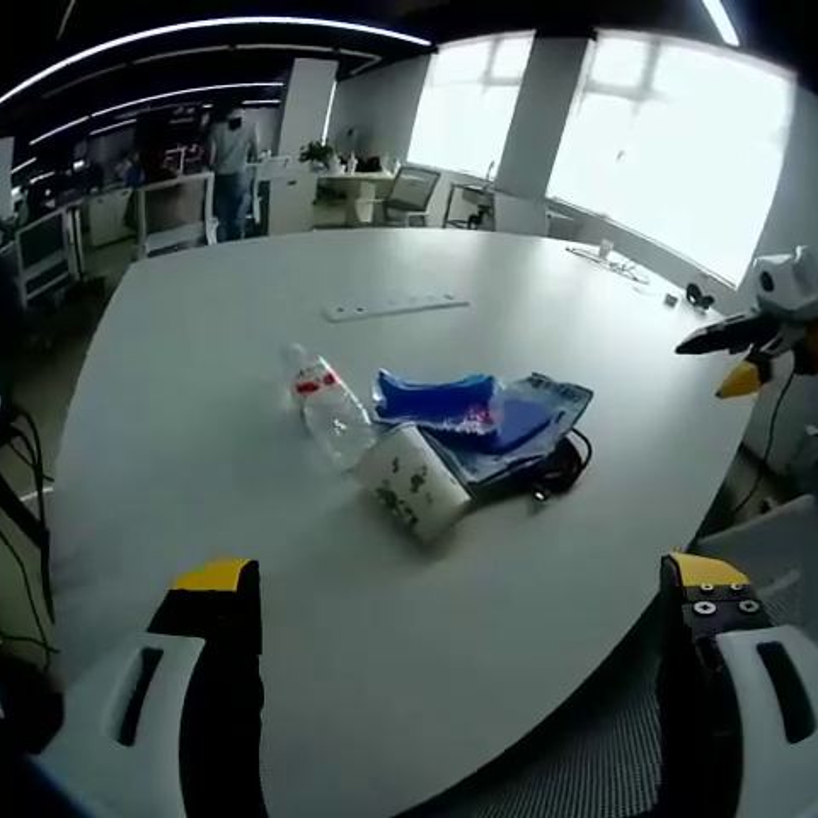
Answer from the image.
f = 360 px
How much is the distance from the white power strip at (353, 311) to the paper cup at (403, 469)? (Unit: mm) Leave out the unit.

394

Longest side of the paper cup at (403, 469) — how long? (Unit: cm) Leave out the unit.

8.7

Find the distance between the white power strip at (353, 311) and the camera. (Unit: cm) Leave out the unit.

58.0

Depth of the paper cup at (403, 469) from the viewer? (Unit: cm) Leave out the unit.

27.6

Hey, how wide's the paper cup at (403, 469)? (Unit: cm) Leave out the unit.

5.9

